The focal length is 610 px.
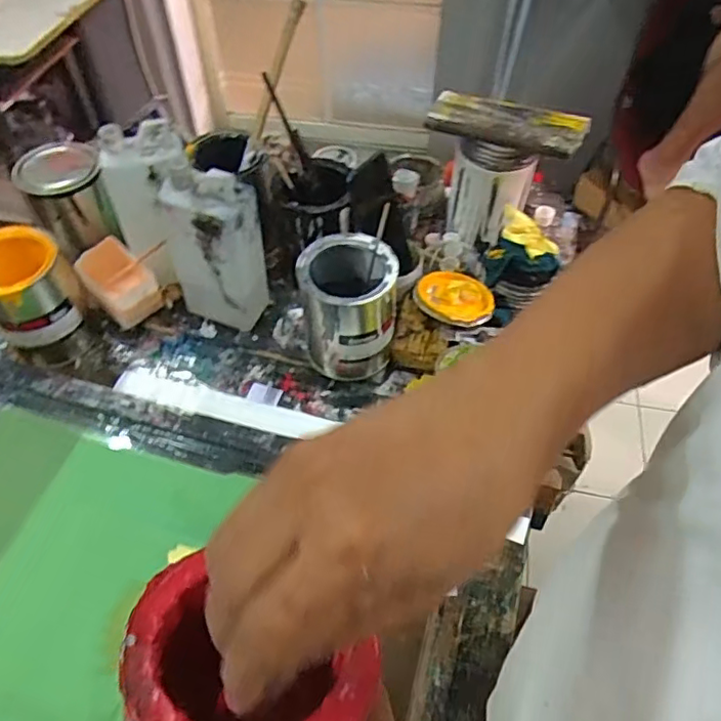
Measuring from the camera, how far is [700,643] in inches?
8.90

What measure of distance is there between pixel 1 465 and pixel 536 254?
28.57 inches

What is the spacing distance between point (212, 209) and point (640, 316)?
0.486 metres

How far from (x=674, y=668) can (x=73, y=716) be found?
0.522m

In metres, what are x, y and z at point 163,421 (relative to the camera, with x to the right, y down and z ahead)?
(-0.226, 0.070, 0.697)

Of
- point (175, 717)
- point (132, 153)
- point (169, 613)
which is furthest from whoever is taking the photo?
point (132, 153)

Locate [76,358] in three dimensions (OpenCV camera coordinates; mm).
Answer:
(-371, -2, 794)

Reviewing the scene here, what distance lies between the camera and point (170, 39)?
7.610 feet

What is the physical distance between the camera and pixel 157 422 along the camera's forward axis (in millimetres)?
696

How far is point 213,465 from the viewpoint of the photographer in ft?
2.320

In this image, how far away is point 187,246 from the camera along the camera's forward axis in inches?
27.75

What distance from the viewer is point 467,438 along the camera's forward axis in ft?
0.697

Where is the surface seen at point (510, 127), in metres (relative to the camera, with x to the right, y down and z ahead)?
(0.192, -0.298, 0.775)

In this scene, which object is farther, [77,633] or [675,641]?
[77,633]

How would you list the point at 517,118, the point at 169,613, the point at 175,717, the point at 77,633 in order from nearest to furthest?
1. the point at 175,717
2. the point at 169,613
3. the point at 77,633
4. the point at 517,118

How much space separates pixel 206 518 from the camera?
652 mm

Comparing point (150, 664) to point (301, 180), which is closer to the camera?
point (150, 664)

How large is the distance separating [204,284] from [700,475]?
2.020ft

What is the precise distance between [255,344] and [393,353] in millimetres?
183

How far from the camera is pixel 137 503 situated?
2.096 feet

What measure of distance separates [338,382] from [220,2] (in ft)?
7.014

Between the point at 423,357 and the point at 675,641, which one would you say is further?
the point at 423,357

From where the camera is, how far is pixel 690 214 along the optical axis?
0.307 m
